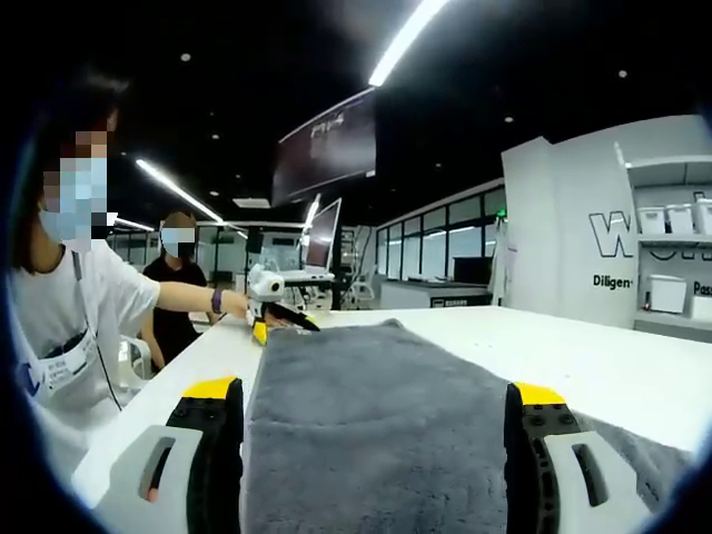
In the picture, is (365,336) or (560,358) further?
(365,336)

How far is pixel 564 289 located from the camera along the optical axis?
6.055 feet

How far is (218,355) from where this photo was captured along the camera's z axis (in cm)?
33.2

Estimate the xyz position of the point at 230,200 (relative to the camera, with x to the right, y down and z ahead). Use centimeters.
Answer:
(-357.9, -199.8, 500.9)

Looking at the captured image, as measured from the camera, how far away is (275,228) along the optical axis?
5.65m

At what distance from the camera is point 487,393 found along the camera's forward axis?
24.6 centimetres

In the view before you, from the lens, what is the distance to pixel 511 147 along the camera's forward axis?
2.33 m

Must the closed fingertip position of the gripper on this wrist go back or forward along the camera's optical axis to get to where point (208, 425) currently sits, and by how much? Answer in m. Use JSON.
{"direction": "back", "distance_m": 0.070}

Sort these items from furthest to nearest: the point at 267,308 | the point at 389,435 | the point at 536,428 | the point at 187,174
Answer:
the point at 187,174 → the point at 267,308 → the point at 389,435 → the point at 536,428

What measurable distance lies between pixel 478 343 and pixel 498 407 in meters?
0.29

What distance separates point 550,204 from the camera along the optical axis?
1938 millimetres

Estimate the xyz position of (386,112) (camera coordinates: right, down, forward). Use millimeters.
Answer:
(176, -1834, 2122)

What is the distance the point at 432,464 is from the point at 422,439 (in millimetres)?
35

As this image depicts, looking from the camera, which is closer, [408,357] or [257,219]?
[408,357]

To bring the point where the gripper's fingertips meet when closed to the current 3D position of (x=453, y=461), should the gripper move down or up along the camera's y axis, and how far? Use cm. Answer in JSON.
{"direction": "down", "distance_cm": 9.2}

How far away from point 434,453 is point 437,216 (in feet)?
17.44

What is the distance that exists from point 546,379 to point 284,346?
18.12 inches

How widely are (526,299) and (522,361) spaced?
95.17 inches

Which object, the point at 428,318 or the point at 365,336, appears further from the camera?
the point at 428,318

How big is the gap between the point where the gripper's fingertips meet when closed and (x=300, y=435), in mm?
121

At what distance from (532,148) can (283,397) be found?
325.2cm

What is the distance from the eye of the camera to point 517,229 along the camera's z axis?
2.38 metres

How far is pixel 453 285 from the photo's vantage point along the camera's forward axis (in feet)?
9.21

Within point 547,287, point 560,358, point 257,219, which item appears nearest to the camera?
point 560,358

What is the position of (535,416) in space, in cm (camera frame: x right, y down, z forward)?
(6.8, 5.7, 6.6)

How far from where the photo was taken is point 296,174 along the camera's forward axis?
85.5 cm

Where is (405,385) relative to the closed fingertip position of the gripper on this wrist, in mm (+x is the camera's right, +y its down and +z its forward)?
(35, 87, 161)
